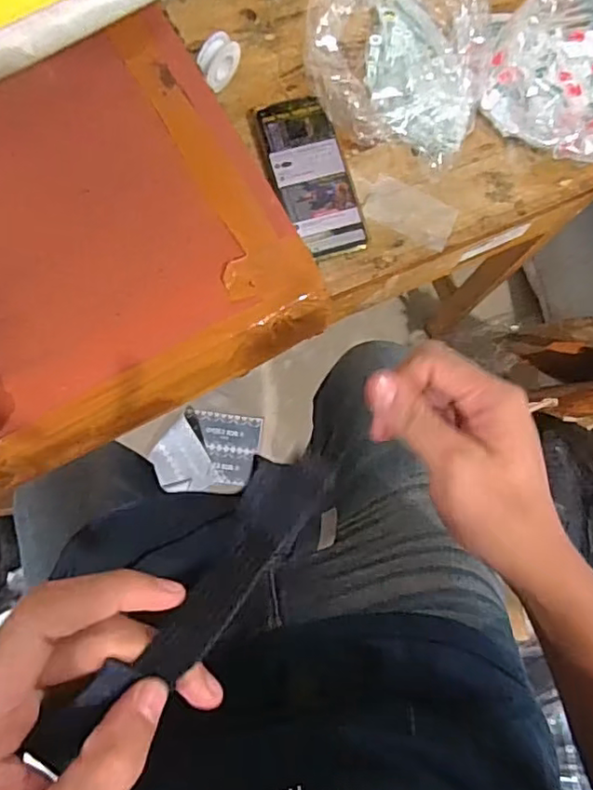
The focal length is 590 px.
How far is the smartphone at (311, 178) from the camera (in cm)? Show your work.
Edge pixels: (283, 101), (338, 253)
Physical size across the view ≈ 16.1 cm
Size in pixels = √((338 − 283)² + (253 − 101)²) = 162 px
Depth = focal length × physical size ÷ size in pixels = 590 × 16.1 ÷ 162 = 58.6 cm
